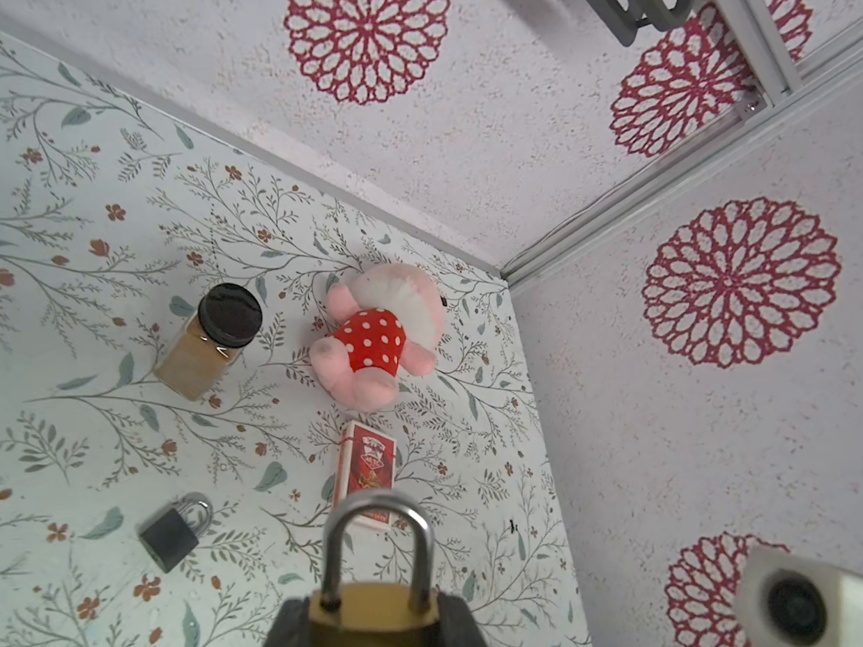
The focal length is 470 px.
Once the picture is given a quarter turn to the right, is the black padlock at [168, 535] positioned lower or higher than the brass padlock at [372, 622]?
higher
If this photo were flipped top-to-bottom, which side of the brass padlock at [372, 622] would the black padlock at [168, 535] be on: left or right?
left
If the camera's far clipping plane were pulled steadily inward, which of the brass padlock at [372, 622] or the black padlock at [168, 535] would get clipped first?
the black padlock
